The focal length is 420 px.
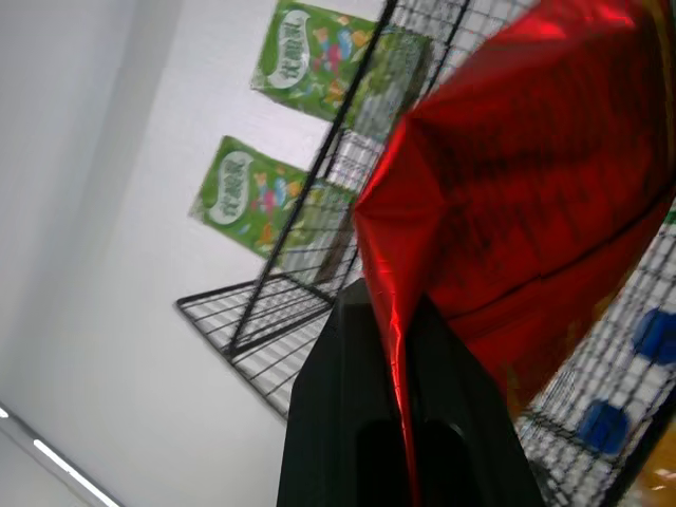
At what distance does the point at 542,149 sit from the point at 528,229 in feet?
0.06

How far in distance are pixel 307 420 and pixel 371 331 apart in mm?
17

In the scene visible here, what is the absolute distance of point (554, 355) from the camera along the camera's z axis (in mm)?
118

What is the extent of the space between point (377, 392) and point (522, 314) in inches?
2.27

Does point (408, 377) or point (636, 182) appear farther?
point (636, 182)

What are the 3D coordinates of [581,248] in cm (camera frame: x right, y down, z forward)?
(6.3, -0.1, 10.7)

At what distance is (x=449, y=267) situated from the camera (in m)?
0.09

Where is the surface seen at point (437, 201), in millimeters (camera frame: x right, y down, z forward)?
(19, -10, 80)

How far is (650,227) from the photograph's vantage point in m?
0.12

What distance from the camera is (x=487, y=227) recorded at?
0.10 metres

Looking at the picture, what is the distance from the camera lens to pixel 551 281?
10.5 centimetres

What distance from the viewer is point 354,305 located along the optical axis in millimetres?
73

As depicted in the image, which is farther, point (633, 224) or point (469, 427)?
point (633, 224)

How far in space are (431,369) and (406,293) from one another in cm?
1.3

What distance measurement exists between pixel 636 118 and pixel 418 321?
8.8 centimetres

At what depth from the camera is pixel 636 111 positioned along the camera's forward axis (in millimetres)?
107

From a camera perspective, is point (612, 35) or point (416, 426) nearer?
point (416, 426)

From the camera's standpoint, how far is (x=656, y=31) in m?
0.11

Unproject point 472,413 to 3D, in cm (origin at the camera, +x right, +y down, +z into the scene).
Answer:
(2.0, 2.3, 6.1)

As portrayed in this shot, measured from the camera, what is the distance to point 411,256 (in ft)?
0.24
